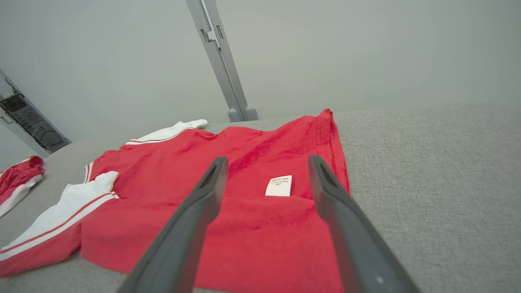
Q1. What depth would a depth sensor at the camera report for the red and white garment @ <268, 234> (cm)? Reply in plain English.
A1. The distance between the lens and the red and white garment @ <268, 234> is 18.6cm.

